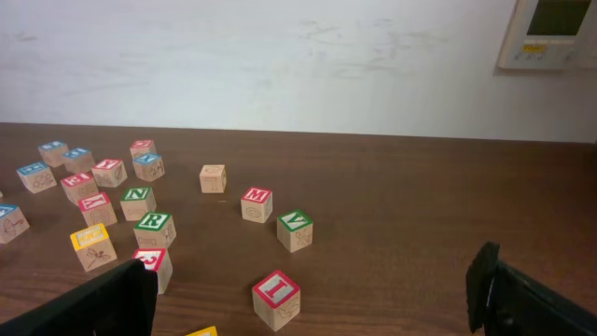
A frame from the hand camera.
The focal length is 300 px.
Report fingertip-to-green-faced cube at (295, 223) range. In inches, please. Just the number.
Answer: 9.4
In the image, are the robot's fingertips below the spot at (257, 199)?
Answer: yes
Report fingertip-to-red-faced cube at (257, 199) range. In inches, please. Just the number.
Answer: 11.0
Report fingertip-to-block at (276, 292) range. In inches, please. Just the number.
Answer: 6.9
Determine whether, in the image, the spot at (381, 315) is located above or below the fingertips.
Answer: below
